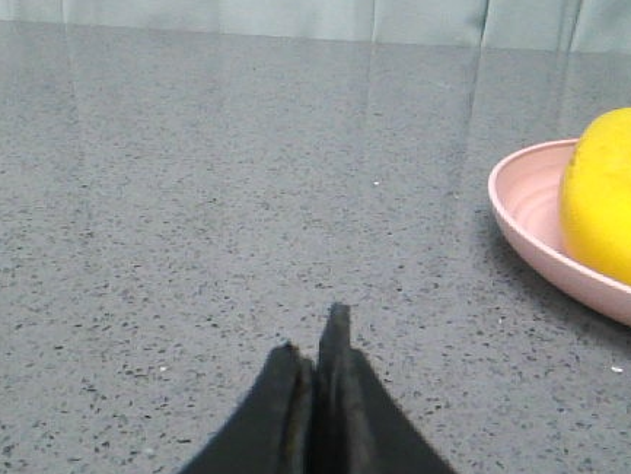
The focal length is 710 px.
Find the real distance, not the image one, between the surface at (70,174) and the surface at (375,350). Give it in meters.
~0.218 m.

Find the real distance, not the image one, between the surface at (260,228) and the surface at (455,26). Give it in meters.
~0.491 m.

Find the real distance, not the image one, between the surface at (573,175) and the surface at (499,358). Give it in meters.
~0.108 m.

Along the viewing direction, how far away is the surface at (319,470) in meters?
~0.107 m.

